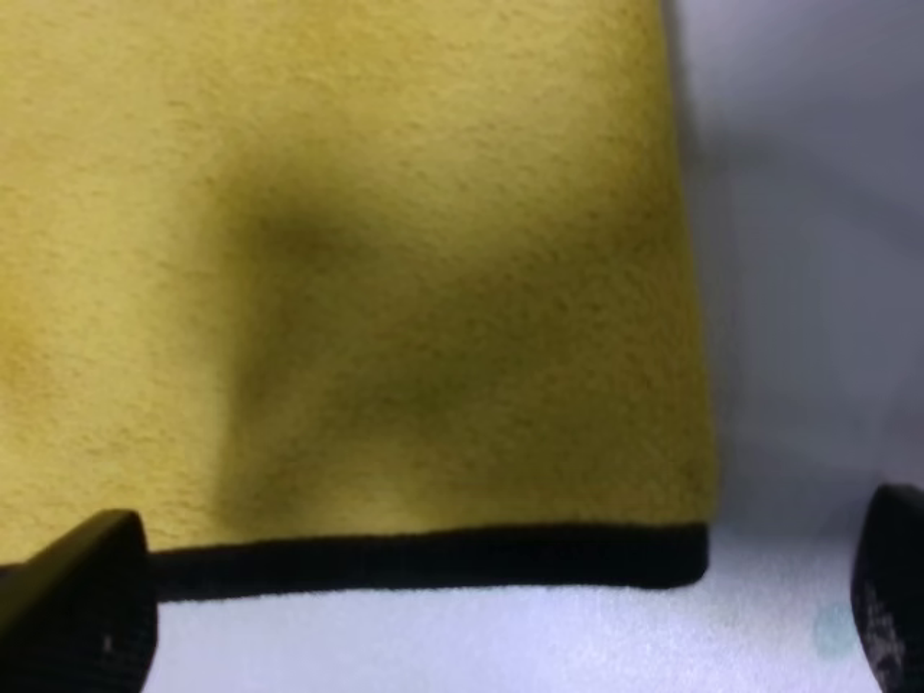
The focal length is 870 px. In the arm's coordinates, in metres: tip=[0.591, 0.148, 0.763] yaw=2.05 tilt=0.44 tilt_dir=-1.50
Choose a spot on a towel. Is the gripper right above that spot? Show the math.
Towel: at (351, 314)
Going straight down, the gripper lands at: (512, 543)
Error right in the image ≈ -0.025 m
Error up in the image ≈ 0.033 m
Image right, in the arm's axes = (cos(yaw), sin(yaw)) = (cos(2.05), sin(2.05)) = (-0.461, 0.887)
Image up, in the arm's axes = (-sin(yaw), cos(yaw)) = (-0.887, -0.461)
Move = error right × image right + error up × image up = -0.025 × (-0.461, 0.887) + 0.033 × (-0.887, -0.461) = (-0.018, -0.037) m
Target = tip + move = (0.591, 0.148) + (-0.018, -0.037) = (0.573, 0.111) m
Distance to move = √((-0.018)² + (-0.037)²) = 0.041 m
Lined up (within 0.02 m)? 0.041 ≥ 0.02, so no
